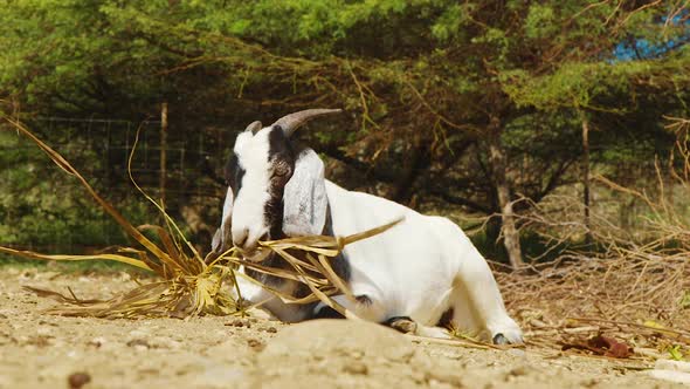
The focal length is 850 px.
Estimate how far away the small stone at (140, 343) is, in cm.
266.0
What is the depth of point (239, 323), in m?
3.797
